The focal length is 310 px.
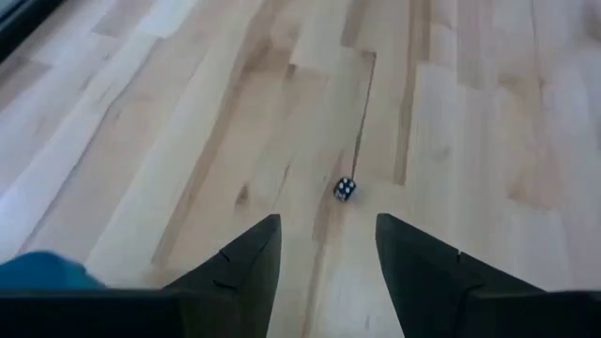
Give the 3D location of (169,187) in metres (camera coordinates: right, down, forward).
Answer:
(-0.108, 0.013, 0.246)

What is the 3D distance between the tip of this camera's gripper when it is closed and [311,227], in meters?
0.129

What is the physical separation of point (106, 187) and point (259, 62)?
7.27 inches

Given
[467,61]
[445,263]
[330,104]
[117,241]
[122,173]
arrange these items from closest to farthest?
[445,263], [117,241], [122,173], [330,104], [467,61]

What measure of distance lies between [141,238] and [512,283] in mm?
234

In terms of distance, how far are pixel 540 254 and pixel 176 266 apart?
277 mm

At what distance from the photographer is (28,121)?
0.268 m

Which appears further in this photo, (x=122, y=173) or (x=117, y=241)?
(x=122, y=173)

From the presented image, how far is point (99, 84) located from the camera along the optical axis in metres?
0.292

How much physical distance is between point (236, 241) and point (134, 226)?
0.186 metres

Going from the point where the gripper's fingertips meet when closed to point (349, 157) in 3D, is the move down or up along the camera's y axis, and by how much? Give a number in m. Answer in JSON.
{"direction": "up", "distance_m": 0.032}

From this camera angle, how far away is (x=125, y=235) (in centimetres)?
22.7

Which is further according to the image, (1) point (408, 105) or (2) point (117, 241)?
(1) point (408, 105)

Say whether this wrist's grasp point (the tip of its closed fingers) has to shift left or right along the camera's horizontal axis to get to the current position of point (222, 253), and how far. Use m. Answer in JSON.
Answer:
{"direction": "left", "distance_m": 0.030}

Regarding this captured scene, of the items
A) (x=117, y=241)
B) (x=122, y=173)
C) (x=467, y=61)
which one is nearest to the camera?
(x=117, y=241)

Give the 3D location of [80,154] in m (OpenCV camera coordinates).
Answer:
(-0.189, -0.015, 0.256)

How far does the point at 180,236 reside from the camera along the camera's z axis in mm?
228

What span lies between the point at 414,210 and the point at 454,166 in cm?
6.0

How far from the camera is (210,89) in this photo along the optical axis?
296 mm

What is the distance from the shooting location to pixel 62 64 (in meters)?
0.301

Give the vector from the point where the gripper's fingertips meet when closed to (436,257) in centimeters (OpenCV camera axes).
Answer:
(2.1, 0.1, -3.8)

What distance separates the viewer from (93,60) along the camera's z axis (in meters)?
0.305

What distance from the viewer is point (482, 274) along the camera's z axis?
6.3 cm

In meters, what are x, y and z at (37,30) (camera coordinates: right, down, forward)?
(-0.283, -0.150, 0.320)

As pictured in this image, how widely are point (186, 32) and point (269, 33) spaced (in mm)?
90

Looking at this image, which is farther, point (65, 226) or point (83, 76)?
point (83, 76)

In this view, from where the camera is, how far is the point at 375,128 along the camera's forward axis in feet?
0.931
